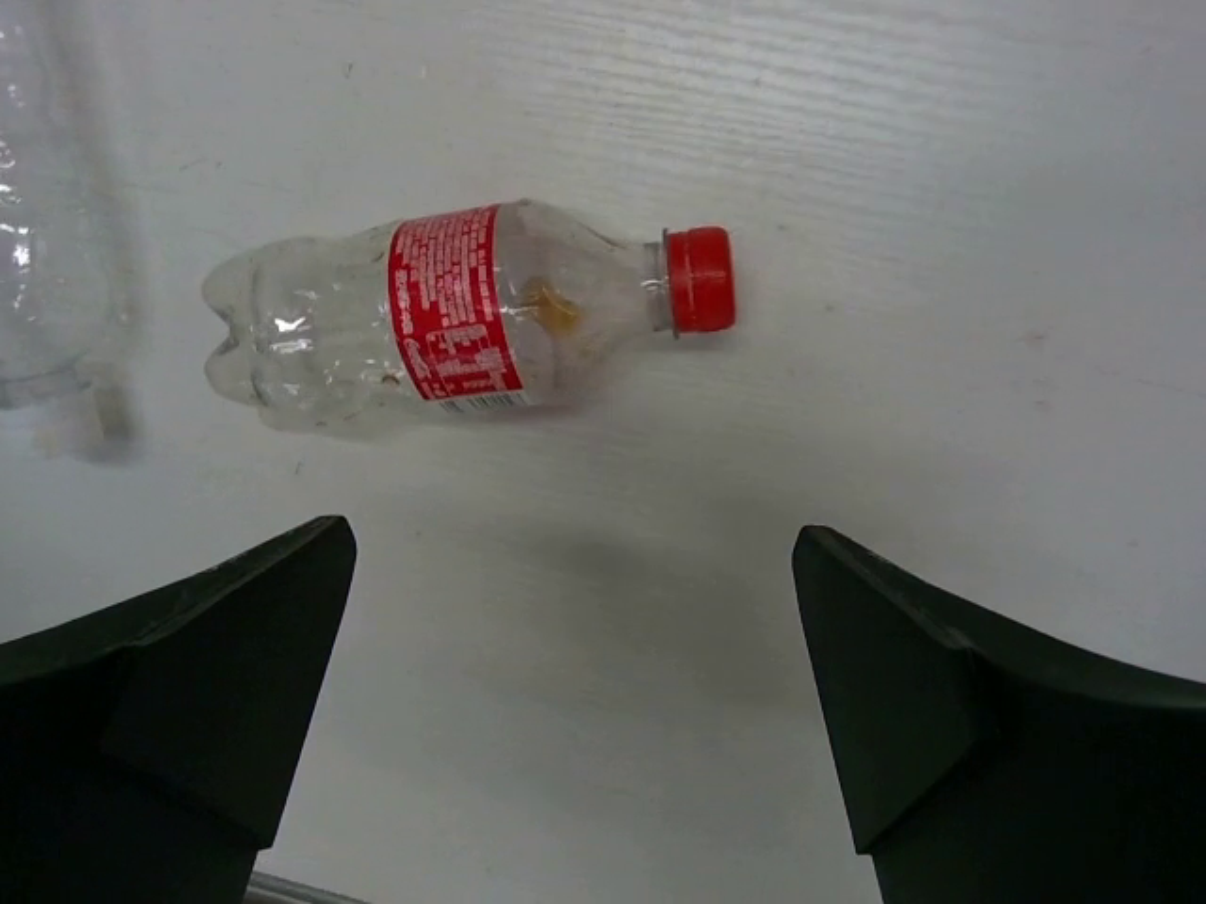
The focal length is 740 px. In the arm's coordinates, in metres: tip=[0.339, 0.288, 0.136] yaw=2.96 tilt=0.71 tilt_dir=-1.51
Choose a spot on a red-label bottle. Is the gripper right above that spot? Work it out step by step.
Red-label bottle: at (455, 311)
Where the gripper would land: (653, 443)
Gap right in the image ~ -0.047 m
Gap up in the image ~ 0.046 m
Image right, in the arm's axes = (cos(yaw), sin(yaw)) = (cos(2.96), sin(2.96)) = (-0.984, 0.181)
Image up, in the arm's axes = (-sin(yaw), cos(yaw)) = (-0.181, -0.984)
Move = gap right * image right + gap up * image up = -0.047 * (-0.984, 0.181) + 0.046 * (-0.181, -0.984) = (0.038, -0.054) m
New position = tip + move = (0.339, 0.288) + (0.038, -0.054) = (0.377, 0.234) m
Length of the move = sqrt(0.038**2 + (-0.054)**2) = 0.066 m
Lined up (within 0.02 m)? 0.066 >= 0.02, so no
